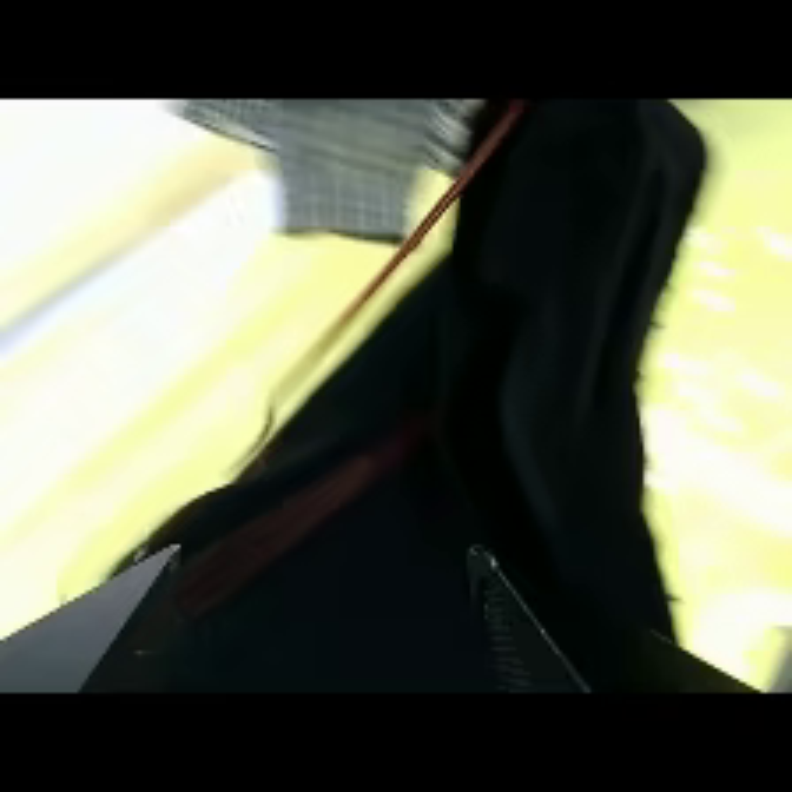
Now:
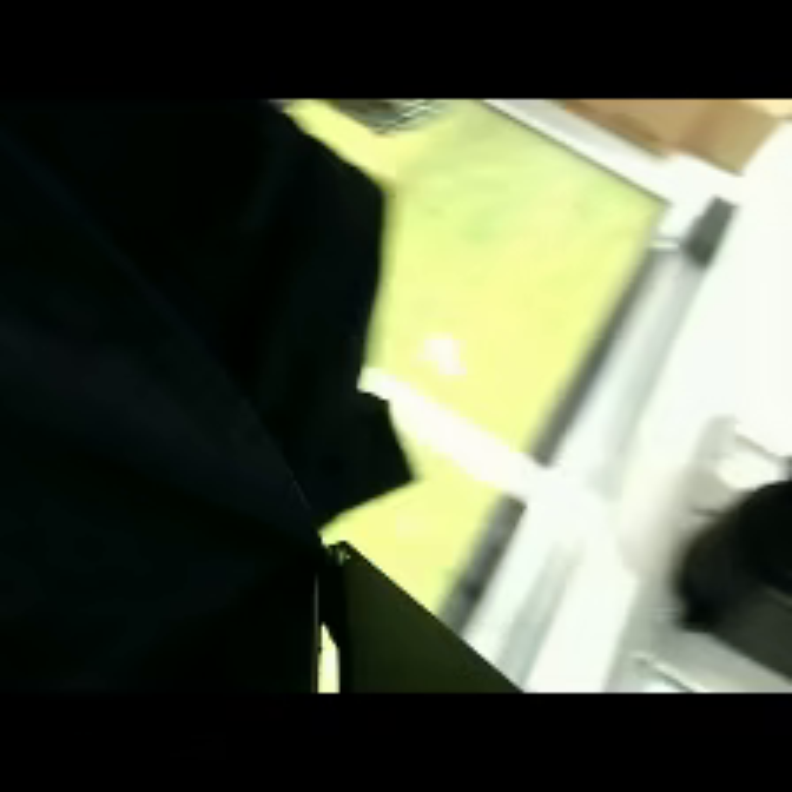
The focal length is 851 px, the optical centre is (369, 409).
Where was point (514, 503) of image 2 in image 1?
out of view
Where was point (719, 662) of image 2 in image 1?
out of view
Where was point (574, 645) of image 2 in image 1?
out of view
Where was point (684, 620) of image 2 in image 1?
out of view
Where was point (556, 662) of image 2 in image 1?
out of view
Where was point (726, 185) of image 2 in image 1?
out of view
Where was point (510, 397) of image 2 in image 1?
out of view
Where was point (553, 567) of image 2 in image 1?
out of view
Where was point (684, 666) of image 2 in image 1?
out of view
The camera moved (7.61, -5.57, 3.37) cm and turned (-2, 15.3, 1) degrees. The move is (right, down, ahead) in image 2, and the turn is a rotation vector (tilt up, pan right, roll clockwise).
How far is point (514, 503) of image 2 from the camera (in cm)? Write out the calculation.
Match in image 1: out of view, so can't triangulate
Estimated depth ≈ 56.8 cm
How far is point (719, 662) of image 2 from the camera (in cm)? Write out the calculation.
Match in image 1: out of view, so can't triangulate
Estimated depth ≈ 52.7 cm
